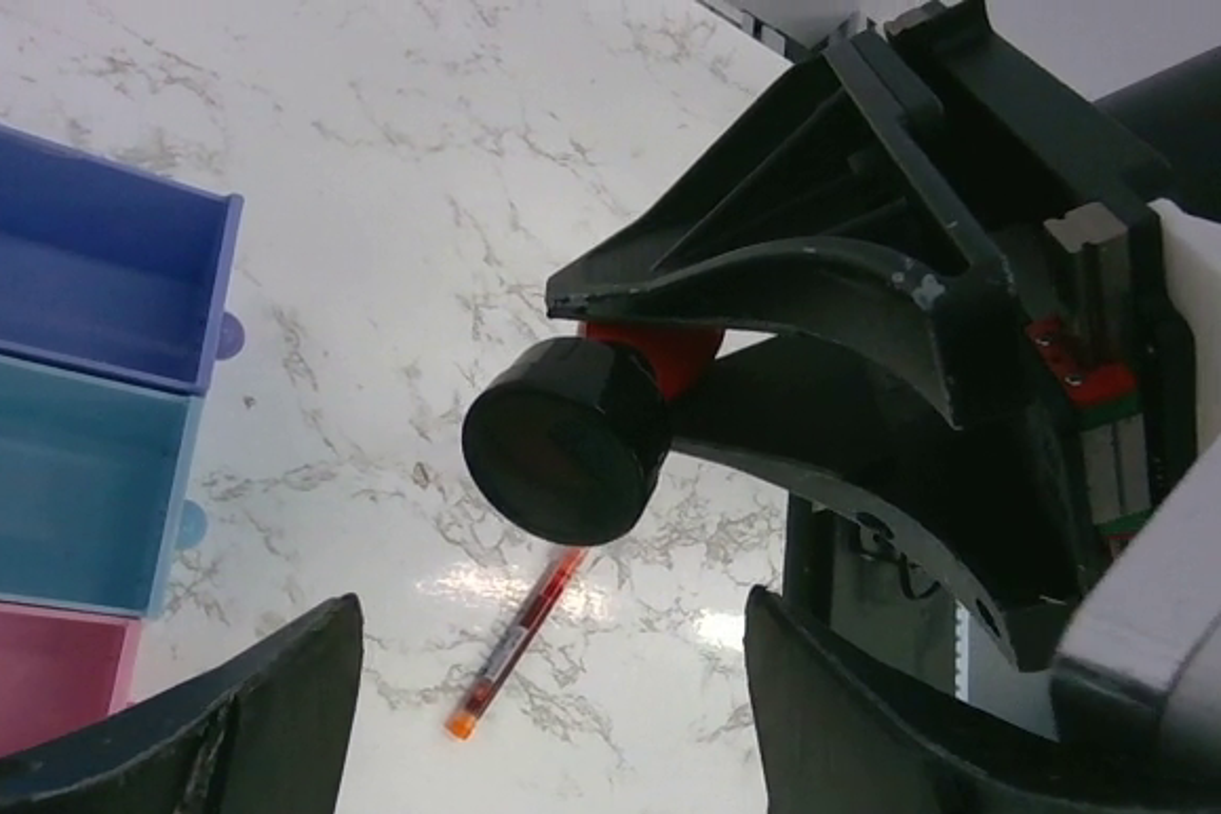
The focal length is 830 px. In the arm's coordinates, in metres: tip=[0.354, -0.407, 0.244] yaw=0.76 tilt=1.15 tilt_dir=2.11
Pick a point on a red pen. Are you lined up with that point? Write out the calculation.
Red pen: at (511, 648)
Where the gripper would land if lowered straight down: (316, 656)
Gap right in the picture ≈ 0.089 m
Gap up in the picture ≈ 0.005 m
Picture right, in the arm's axes = (cos(yaw), sin(yaw)) = (cos(0.76), sin(0.76)) = (0.725, 0.689)
Picture up, in the arm's axes = (-sin(yaw), cos(yaw)) = (-0.689, 0.725)
Move = gap right * picture right + gap up * picture up = 0.089 * (0.725, 0.689) + 0.005 * (-0.689, 0.725) = (0.061, 0.065) m
New position = tip + move = (0.354, -0.407) + (0.061, 0.065) = (0.415, -0.342) m
Distance to move = sqrt(0.061^2 + 0.065^2) = 0.089 m
Lined up (within 0.02 m)? 0.089 >= 0.02, so no
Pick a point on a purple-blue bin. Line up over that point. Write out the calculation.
Purple-blue bin: at (28, 247)
Where the gripper would land if lowered straight down: (316, 656)
Gap right in the picture ≈ -0.122 m
Gap up in the picture ≈ 0.156 m
Picture right, in the arm's axes = (cos(yaw), sin(yaw)) = (cos(0.76), sin(0.76)) = (0.725, 0.689)
Picture up, in the arm's axes = (-sin(yaw), cos(yaw)) = (-0.689, 0.725)
Move = gap right * picture right + gap up * picture up = -0.122 * (0.725, 0.689) + 0.156 * (-0.689, 0.725) = (-0.196, 0.029) m
New position = tip + move = (0.354, -0.407) + (-0.196, 0.029) = (0.158, -0.378) m
Distance to move = sqrt((-0.196)^2 + 0.029^2) = 0.198 m
Lined up before the move (within 0.02 m)? 0.198 >= 0.02, so no
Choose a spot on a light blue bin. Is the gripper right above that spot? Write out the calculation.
Light blue bin: at (28, 483)
Where the gripper would land if lowered straight down: (316, 656)
Gap right in the picture ≈ -0.111 m
Gap up in the picture ≈ 0.062 m
Picture right, in the arm's axes = (cos(yaw), sin(yaw)) = (cos(0.76), sin(0.76)) = (0.725, 0.689)
Picture up, in the arm's axes = (-sin(yaw), cos(yaw)) = (-0.689, 0.725)
Move = gap right * picture right + gap up * picture up = -0.111 * (0.725, 0.689) + 0.062 * (-0.689, 0.725) = (-0.123, -0.032) m
New position = tip + move = (0.354, -0.407) + (-0.123, -0.032) = (0.231, -0.439) m
Distance to move = sqrt((-0.123)^2 + (-0.032)^2) = 0.127 m
Lined up (within 0.02 m)? 0.127 >= 0.02, so no
